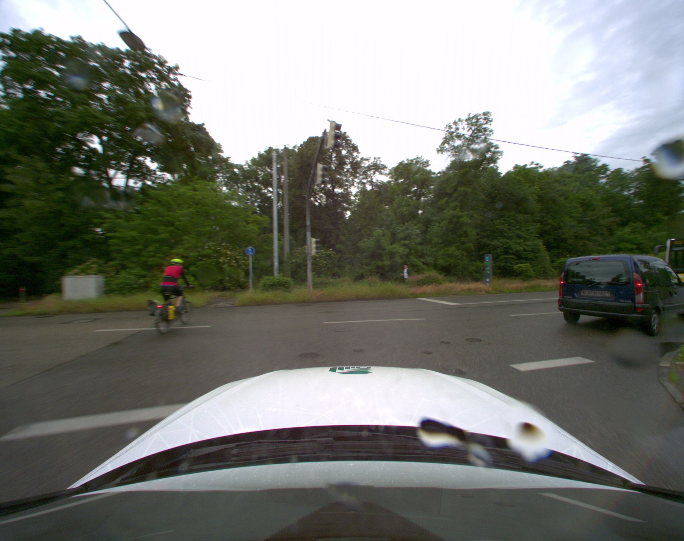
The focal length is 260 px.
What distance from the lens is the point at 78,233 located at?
667 inches

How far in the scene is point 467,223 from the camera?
21577 mm

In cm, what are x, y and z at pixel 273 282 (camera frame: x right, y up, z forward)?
(-368, -67, 1292)

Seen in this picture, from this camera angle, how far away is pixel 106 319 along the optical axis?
876cm

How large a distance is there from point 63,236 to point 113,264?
325 cm

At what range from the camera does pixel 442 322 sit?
7.22 meters

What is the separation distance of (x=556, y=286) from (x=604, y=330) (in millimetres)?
1335

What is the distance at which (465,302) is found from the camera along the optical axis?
431 inches

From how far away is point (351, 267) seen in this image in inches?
819

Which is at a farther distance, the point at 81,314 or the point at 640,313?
the point at 81,314

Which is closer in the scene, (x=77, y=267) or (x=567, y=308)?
(x=567, y=308)

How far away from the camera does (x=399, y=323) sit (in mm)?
6971

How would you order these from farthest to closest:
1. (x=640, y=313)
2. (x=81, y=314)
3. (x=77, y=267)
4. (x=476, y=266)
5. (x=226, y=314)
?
(x=476, y=266) → (x=77, y=267) → (x=81, y=314) → (x=226, y=314) → (x=640, y=313)

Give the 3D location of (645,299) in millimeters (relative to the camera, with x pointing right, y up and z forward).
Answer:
(6484, -656, 5548)

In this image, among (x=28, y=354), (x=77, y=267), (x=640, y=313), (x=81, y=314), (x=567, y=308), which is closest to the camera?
(x=28, y=354)

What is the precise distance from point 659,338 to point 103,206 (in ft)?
88.8

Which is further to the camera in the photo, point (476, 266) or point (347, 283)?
point (476, 266)

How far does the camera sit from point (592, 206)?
2928 centimetres

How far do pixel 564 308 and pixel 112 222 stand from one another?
22053mm

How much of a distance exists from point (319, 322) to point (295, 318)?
99 cm

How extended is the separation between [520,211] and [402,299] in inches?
801

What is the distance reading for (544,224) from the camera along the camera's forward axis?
87.0ft

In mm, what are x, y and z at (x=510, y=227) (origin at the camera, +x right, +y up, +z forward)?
(15516, 3930, 24291)
